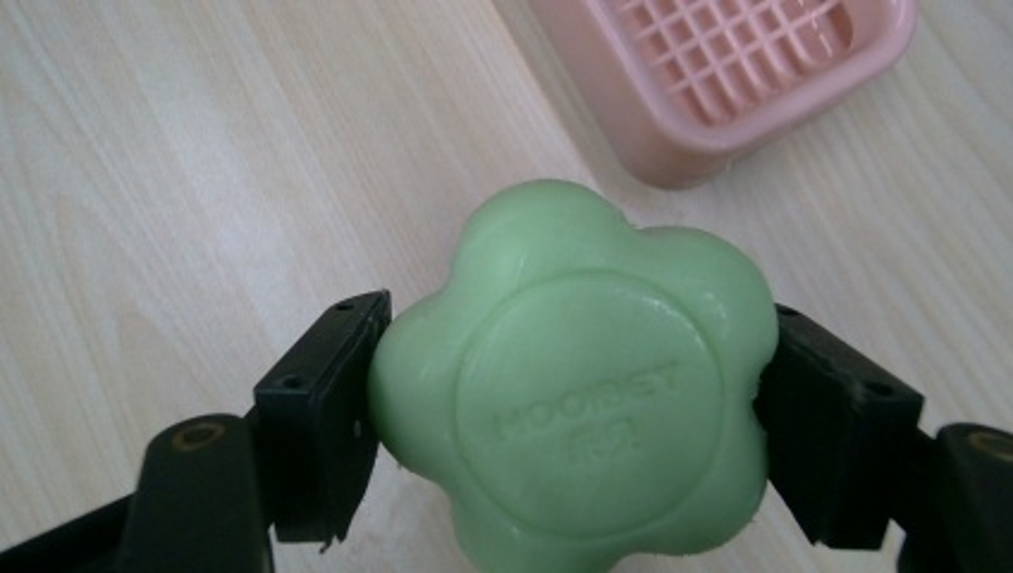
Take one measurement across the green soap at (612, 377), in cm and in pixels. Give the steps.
True span ≈ 5.7 cm
Edges: (371, 377), (758, 377)
Apparent span = 758 - 371 = 387 px
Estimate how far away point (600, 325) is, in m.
0.069
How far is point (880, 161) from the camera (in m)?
0.176
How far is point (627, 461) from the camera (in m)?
0.071
